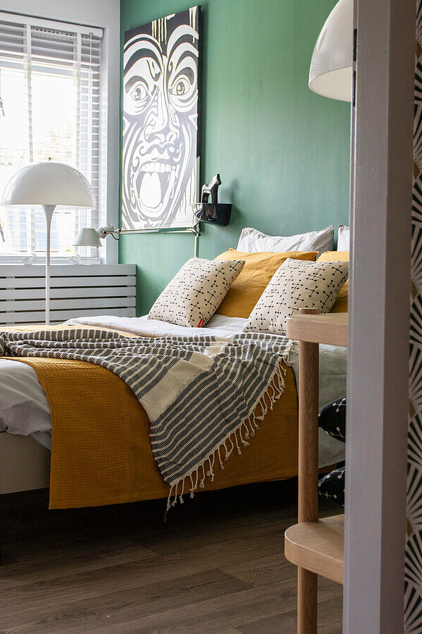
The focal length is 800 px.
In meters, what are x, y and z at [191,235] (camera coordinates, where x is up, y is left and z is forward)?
(0.52, 0.12, 5.07)

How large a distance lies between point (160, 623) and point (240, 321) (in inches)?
74.2

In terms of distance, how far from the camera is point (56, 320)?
211 inches

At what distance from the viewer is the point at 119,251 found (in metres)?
5.82

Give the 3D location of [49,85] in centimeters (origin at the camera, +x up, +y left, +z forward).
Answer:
(159, 111, 547)

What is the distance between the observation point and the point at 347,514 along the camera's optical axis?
117 centimetres

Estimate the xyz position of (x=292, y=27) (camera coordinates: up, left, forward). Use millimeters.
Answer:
(1557, -441, 4285)

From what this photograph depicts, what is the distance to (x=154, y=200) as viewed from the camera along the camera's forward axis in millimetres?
5329

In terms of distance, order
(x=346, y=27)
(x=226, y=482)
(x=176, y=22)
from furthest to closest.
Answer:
1. (x=176, y=22)
2. (x=226, y=482)
3. (x=346, y=27)

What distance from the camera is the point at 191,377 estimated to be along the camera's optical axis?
2.59 meters

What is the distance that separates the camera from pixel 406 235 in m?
1.09

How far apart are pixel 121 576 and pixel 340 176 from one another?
2.43 metres

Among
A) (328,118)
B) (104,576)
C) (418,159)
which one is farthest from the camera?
(328,118)

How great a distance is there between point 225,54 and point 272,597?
3512 millimetres

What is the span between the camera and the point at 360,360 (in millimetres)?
1132

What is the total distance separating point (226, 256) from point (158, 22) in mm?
1954

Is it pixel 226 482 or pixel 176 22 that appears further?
pixel 176 22

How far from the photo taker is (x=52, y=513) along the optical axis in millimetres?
2820

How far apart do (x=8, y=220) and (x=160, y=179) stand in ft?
3.49

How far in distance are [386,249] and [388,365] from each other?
0.16m

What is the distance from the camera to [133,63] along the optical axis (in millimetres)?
5476

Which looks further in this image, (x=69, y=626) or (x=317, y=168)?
(x=317, y=168)

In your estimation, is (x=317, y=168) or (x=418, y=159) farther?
(x=317, y=168)
